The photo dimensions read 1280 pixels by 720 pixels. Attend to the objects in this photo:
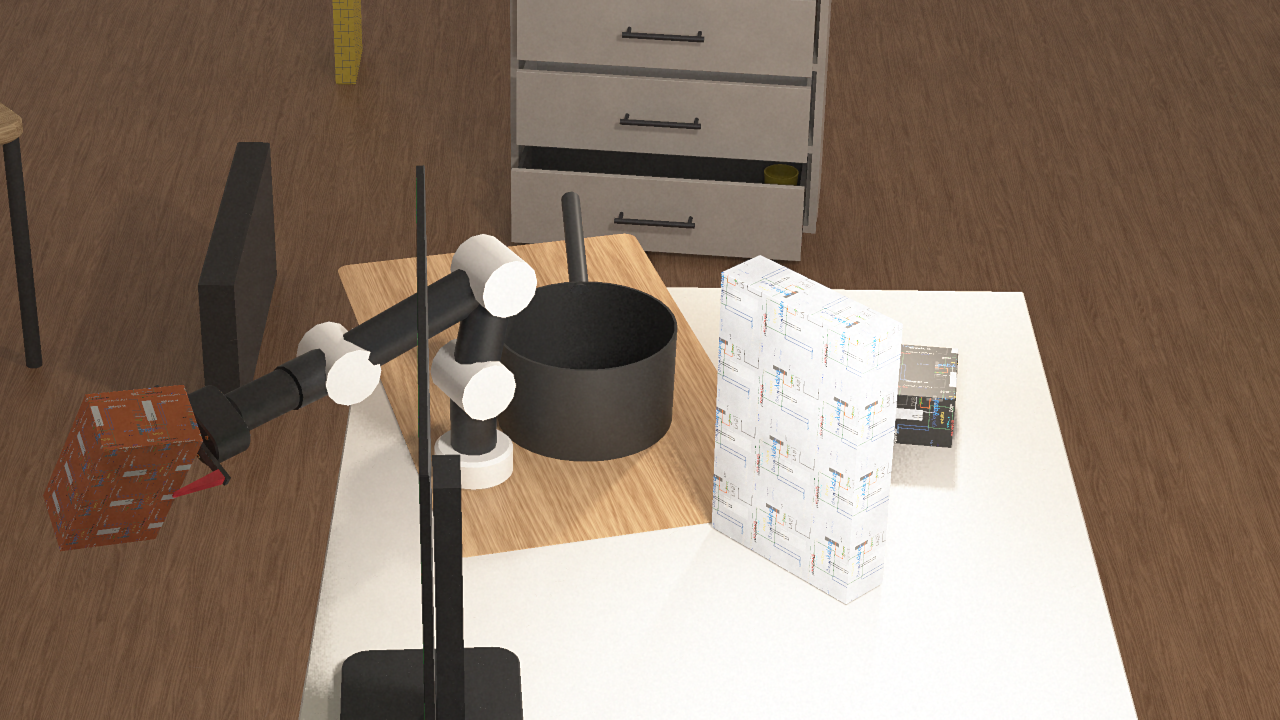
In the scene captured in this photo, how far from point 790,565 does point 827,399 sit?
21.5cm

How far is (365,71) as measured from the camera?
5.792 metres

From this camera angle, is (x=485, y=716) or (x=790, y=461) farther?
(x=790, y=461)

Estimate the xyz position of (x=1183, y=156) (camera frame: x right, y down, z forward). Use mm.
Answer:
(1097, -411, 5509)

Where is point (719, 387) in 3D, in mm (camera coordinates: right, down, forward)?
(80, 28, 2753)

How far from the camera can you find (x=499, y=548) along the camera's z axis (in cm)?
279.9

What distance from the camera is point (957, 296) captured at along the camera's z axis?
328.9cm

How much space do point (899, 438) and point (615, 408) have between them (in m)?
0.320

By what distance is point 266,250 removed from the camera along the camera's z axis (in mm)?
4829

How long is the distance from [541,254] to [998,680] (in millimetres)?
975

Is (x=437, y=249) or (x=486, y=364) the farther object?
(x=437, y=249)

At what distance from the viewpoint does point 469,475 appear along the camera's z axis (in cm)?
287.9

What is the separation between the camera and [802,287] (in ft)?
8.743

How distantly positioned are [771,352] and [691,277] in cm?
235.1

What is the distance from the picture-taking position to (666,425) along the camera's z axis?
2995 mm

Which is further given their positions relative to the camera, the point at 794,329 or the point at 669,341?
the point at 669,341

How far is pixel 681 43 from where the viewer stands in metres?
4.948
